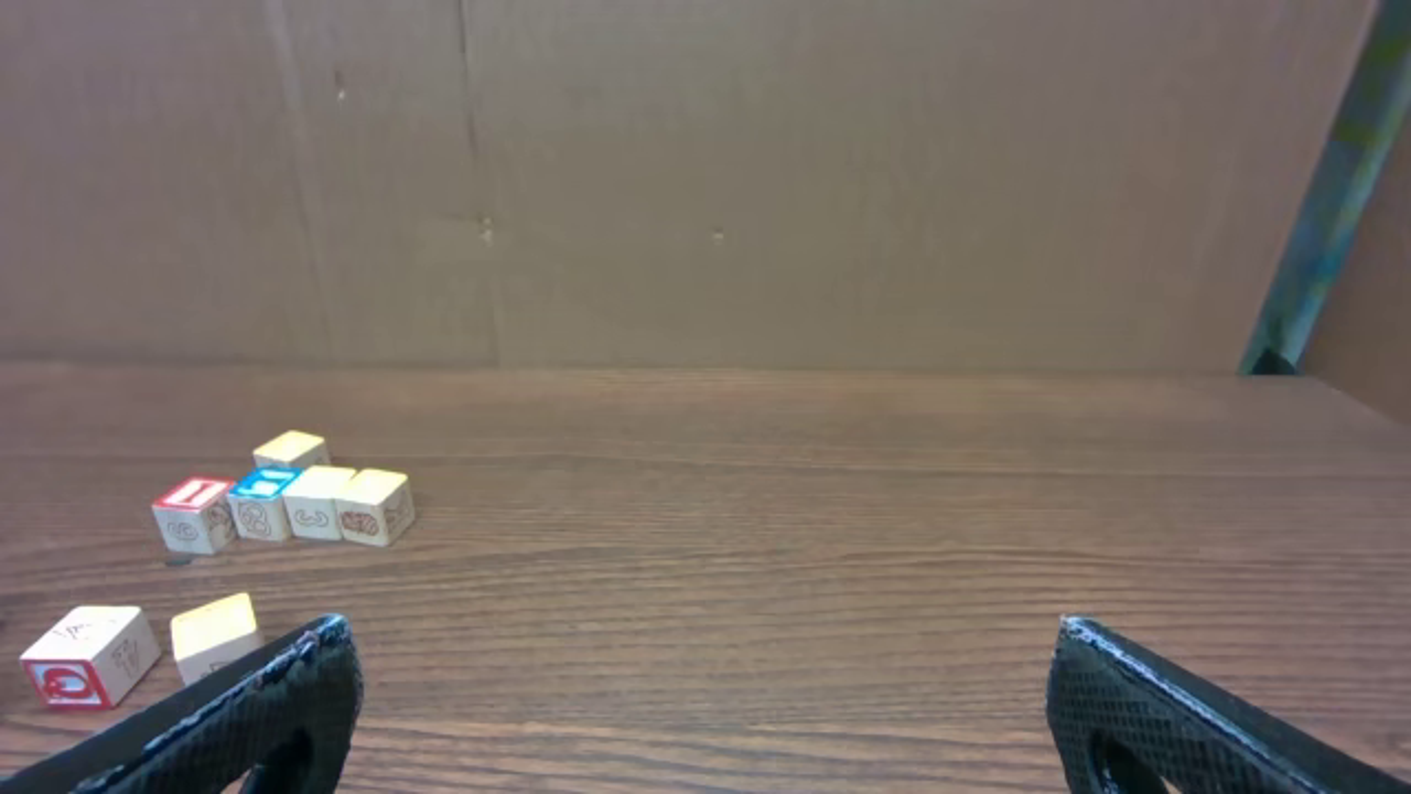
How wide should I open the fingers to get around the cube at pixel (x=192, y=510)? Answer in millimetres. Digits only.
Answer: 39
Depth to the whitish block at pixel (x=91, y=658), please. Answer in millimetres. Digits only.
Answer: 294
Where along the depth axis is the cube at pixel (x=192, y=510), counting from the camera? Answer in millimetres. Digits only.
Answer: 388
